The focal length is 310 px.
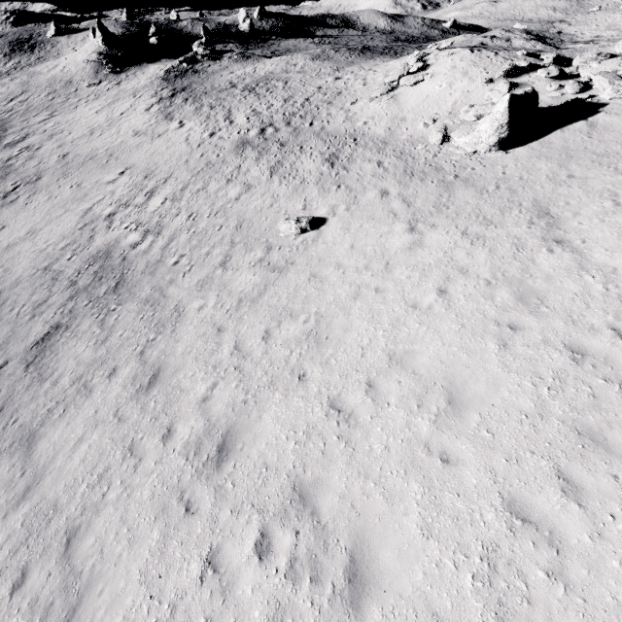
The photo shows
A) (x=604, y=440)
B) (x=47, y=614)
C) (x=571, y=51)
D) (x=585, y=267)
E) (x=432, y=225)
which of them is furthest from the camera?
(x=571, y=51)

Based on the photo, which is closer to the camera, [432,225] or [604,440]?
[604,440]

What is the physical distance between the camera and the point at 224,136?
2475cm

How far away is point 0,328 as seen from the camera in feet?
47.1

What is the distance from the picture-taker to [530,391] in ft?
23.2

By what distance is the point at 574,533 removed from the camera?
17.1ft

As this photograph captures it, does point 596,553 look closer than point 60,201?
Yes

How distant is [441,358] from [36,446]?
41.7 feet

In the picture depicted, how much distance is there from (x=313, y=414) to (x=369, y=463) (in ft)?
6.17

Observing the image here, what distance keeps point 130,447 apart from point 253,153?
19812mm

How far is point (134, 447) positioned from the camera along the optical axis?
8.97m

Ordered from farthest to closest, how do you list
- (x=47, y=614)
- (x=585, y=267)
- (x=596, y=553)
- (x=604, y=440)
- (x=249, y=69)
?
(x=249, y=69), (x=585, y=267), (x=47, y=614), (x=604, y=440), (x=596, y=553)

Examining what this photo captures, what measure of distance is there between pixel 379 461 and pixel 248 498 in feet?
10.3

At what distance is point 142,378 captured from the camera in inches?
427

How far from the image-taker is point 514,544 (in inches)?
210

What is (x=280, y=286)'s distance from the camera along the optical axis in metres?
12.5

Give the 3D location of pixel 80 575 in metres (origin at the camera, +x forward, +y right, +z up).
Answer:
(6.98, -5.18, -5.94)

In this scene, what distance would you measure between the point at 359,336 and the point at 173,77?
154 ft

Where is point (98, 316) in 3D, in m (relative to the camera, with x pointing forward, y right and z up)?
(13.98, -9.55, -0.24)

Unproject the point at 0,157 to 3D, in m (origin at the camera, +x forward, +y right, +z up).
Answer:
(27.95, -27.91, 13.76)

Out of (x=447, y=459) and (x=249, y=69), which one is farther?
(x=249, y=69)

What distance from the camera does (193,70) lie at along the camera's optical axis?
135ft

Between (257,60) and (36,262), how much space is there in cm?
4117
